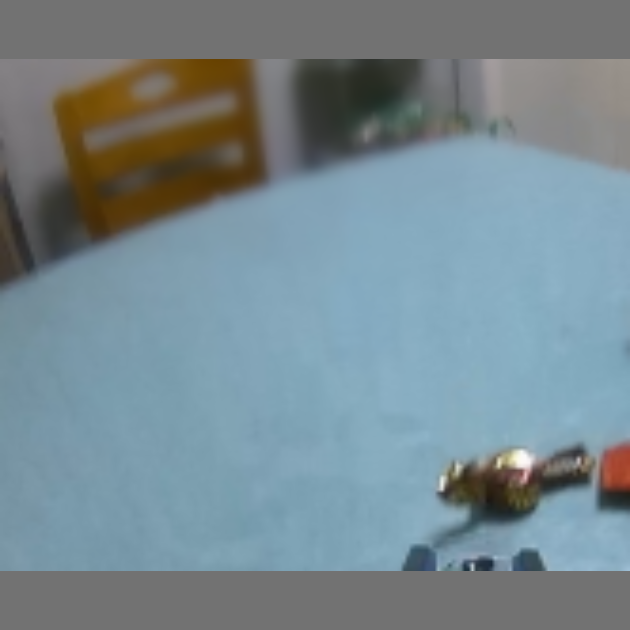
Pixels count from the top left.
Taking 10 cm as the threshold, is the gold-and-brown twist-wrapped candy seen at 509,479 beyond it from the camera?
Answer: Yes.
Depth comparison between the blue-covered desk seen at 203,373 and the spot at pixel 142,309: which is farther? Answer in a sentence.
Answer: Of the two, the blue-covered desk seen at 203,373 and the spot at pixel 142,309, the farther is the spot at pixel 142,309.
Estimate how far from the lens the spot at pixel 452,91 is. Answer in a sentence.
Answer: In this image, the depth of the spot at pixel 452,91 is roughly 150.7 cm.
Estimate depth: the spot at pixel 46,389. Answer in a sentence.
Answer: From where the picture was taken, the spot at pixel 46,389 is about 37.8 cm away.
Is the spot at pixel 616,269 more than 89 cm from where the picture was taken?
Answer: No.
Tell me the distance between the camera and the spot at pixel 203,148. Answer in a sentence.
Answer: The distance between the lens and the spot at pixel 203,148 is 129.7 cm.
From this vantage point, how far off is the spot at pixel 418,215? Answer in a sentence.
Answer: The spot at pixel 418,215 is at a depth of 51.1 cm.
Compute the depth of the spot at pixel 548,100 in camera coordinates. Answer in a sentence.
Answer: The distance from the camera to the spot at pixel 548,100 is 198.5 cm.
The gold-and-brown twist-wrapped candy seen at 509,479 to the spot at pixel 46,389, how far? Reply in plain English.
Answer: Straight-line distance, the gold-and-brown twist-wrapped candy seen at 509,479 to the spot at pixel 46,389: 29.5 cm.
